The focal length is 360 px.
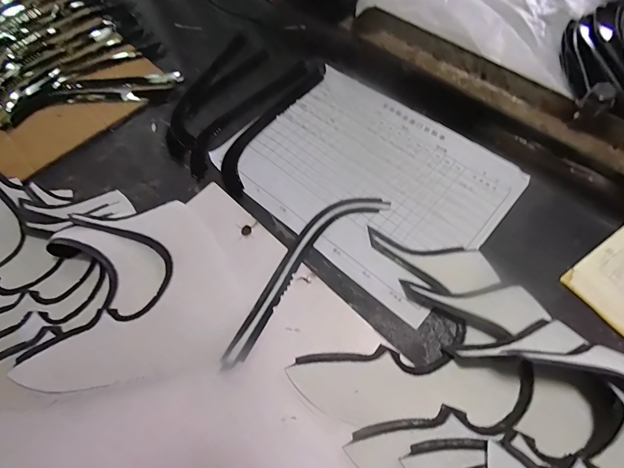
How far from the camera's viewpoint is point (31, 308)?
336 mm

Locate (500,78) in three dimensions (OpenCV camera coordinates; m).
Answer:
(0.189, -0.156, 0.358)

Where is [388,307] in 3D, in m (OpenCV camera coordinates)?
(0.069, 0.066, 0.322)

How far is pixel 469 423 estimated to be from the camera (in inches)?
10.56

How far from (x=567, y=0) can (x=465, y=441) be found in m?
0.552

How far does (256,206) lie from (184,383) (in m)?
0.181

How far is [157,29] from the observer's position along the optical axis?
1.766 feet

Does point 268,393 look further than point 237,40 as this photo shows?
No

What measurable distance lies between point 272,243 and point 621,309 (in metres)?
0.313

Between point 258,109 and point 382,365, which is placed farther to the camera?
point 258,109

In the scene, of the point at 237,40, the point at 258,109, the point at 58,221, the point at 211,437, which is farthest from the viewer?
the point at 237,40

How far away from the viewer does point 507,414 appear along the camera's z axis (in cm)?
26.8

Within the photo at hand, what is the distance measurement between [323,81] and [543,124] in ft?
0.839

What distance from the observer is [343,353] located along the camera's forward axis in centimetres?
30.3

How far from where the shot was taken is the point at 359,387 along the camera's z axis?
29.0 centimetres

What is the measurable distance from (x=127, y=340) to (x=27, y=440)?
0.104 m

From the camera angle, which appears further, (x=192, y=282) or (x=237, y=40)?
(x=237, y=40)

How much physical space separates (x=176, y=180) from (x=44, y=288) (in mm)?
166

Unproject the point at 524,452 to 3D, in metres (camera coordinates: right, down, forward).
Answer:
(0.150, 0.155, 0.253)

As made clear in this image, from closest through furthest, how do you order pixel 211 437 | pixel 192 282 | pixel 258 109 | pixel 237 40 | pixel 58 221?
1. pixel 211 437
2. pixel 192 282
3. pixel 58 221
4. pixel 258 109
5. pixel 237 40

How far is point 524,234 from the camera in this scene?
1.148ft

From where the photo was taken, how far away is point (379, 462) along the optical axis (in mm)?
264

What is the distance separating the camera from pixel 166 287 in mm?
333
